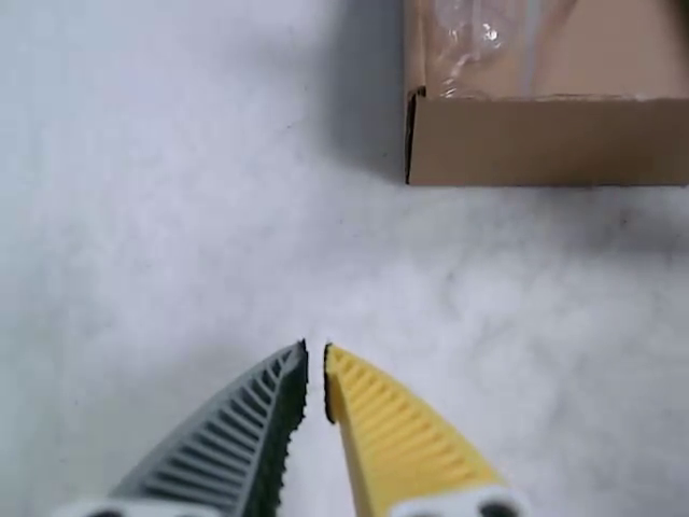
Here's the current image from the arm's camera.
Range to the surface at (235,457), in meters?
About 0.089 m

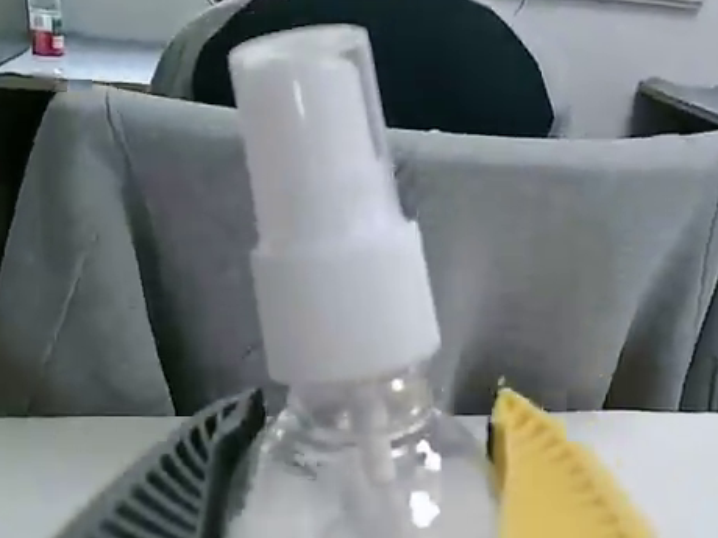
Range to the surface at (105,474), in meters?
About 0.405 m

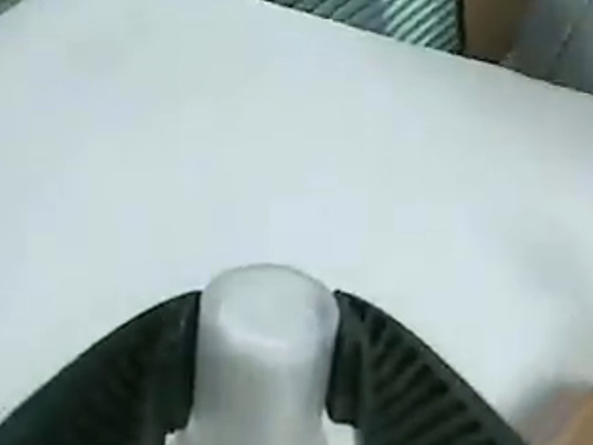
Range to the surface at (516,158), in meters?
About 0.488 m

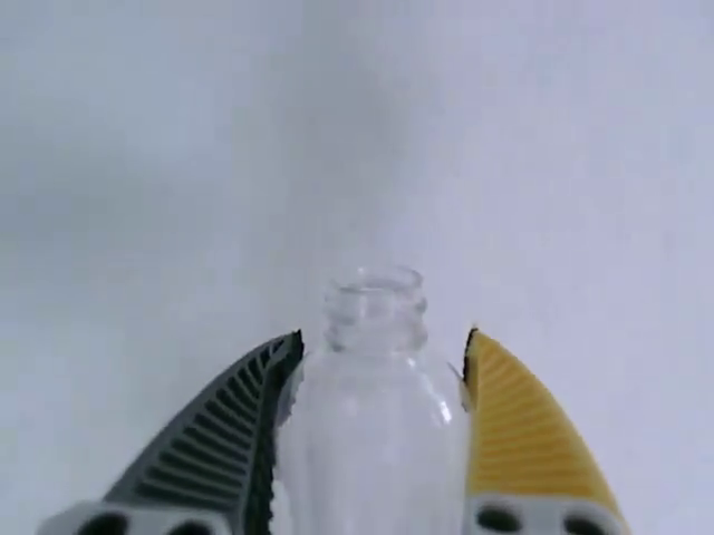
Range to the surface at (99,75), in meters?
About 0.235 m

